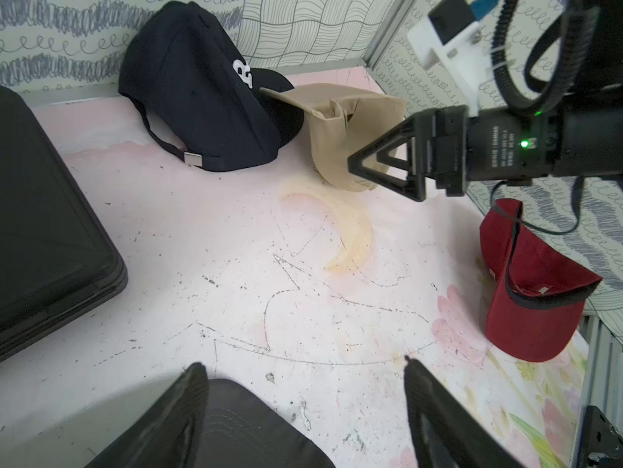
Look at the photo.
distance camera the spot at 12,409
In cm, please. The camera is 19 cm from the spot at 12,409.
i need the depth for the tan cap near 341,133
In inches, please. Somewhere near 11 in.
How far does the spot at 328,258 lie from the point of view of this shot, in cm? Looks like 35 cm.
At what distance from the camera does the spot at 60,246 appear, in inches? Close to 7 in.
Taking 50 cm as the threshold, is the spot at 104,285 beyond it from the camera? No.
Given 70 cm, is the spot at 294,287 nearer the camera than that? Yes.
